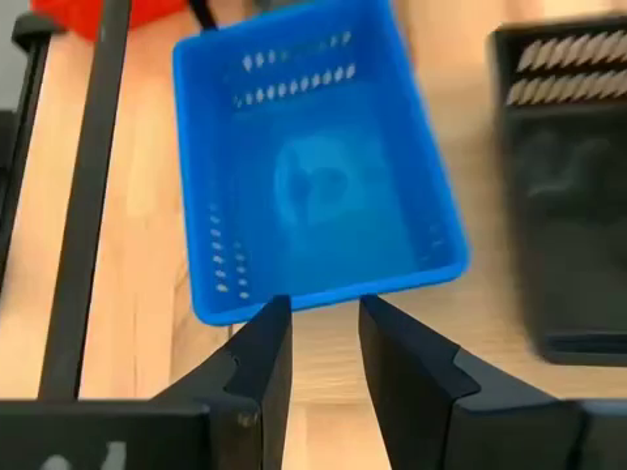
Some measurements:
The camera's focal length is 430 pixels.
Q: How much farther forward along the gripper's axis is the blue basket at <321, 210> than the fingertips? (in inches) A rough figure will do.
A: Still 6 in.
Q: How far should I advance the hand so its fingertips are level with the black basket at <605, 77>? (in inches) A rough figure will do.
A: 5 in from the fingertips.
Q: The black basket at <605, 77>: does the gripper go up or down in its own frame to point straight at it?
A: It's up.
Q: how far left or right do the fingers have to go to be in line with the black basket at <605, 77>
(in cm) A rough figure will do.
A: It comes to 15 cm right.
